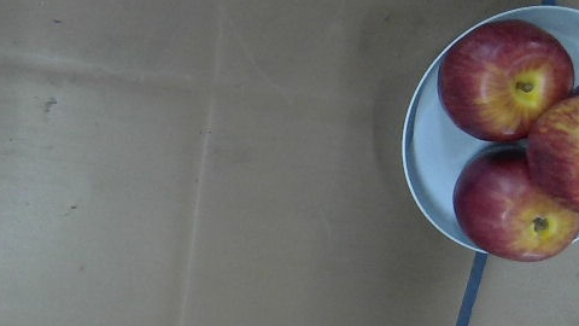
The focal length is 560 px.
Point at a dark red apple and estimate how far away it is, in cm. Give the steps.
Position in the image: (559, 132)
Opposite edges: (557, 104), (557, 198)
Size in the image = 198 - 104 = 94 px
Physical size ≈ 5.9 cm
Depth = focal length * physical size / size in the image = 560 * 5.9 / 94 = 35.1 cm
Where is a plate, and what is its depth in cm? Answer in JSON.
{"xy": [436, 149], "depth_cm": 41.6}
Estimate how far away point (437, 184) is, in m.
0.42
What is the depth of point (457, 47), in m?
0.37
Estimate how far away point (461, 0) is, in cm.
40.0
